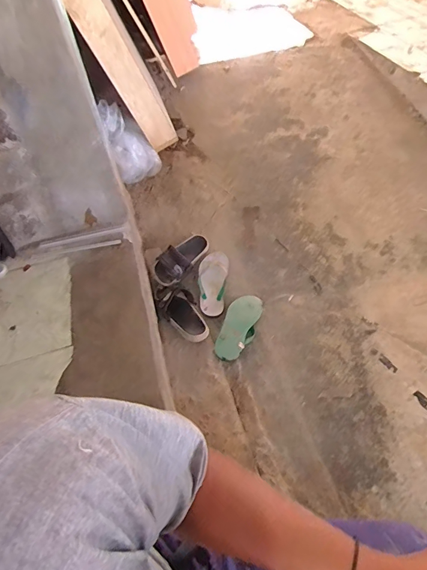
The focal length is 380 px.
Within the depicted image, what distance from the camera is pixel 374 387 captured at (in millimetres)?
1084

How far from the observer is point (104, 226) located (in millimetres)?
1098

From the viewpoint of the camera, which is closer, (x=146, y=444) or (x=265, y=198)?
(x=146, y=444)

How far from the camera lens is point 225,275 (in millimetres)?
1294

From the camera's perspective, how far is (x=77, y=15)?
1106 millimetres

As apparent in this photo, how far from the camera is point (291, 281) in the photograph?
1308 mm

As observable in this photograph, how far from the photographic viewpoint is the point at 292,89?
1.853 meters

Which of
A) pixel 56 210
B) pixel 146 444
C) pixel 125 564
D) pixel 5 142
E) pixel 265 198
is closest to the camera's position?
pixel 125 564

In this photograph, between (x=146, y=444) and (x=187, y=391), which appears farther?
(x=187, y=391)

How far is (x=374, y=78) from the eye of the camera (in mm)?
1827

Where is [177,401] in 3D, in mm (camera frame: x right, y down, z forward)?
(-102, 325, 1063)

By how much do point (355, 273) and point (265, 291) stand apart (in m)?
0.322

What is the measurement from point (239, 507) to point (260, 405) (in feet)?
2.452

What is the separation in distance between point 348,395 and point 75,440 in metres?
1.008

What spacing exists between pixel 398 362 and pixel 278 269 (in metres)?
0.476

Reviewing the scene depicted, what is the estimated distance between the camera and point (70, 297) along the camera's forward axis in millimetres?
978

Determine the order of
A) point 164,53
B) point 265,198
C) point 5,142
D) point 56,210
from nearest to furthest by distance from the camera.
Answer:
point 5,142
point 56,210
point 265,198
point 164,53

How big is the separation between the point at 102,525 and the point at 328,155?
167.0 centimetres

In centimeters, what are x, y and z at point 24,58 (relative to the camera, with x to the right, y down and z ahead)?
(-39.8, -47.6, 79.7)

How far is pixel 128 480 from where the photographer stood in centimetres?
22.9

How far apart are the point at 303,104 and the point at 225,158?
0.518m

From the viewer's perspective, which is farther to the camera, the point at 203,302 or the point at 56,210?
the point at 203,302

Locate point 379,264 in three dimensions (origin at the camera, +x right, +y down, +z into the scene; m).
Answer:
(0.578, -0.072, 1.321)
